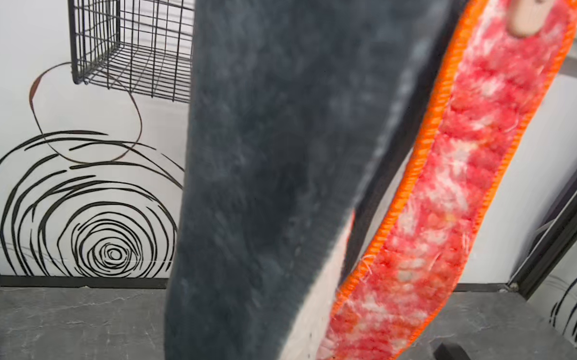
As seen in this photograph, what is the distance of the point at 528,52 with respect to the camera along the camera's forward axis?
5.80 inches

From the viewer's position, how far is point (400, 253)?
180mm

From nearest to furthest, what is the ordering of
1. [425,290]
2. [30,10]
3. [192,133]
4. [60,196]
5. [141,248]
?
[192,133] < [425,290] < [30,10] < [60,196] < [141,248]

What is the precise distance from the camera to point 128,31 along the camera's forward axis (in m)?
0.316

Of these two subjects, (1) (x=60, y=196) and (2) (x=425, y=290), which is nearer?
(2) (x=425, y=290)

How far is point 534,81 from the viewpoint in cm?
15.4

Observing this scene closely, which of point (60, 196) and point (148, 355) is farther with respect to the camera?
point (60, 196)

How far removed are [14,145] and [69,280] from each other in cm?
18.7

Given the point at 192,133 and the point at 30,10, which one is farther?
the point at 30,10

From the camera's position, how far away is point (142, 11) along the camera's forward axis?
31.3 centimetres

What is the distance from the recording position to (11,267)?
40.6cm

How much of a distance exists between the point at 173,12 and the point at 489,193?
1.030 feet

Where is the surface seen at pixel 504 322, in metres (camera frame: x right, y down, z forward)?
(0.354, 0.223, 0.557)

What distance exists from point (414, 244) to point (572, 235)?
618mm

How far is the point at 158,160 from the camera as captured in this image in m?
0.418

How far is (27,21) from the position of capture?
31.5 cm

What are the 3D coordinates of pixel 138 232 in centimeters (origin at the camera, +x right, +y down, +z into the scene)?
(-22.0, 7.2, 44.7)

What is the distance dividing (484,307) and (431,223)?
511mm

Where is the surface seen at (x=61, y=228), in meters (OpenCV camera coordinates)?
(-0.315, 0.063, 0.411)

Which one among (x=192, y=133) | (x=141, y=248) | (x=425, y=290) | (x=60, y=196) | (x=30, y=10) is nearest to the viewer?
(x=192, y=133)

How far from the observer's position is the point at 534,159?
59.4cm

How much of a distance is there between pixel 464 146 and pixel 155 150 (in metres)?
0.360

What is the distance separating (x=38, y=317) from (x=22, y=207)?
0.136 m
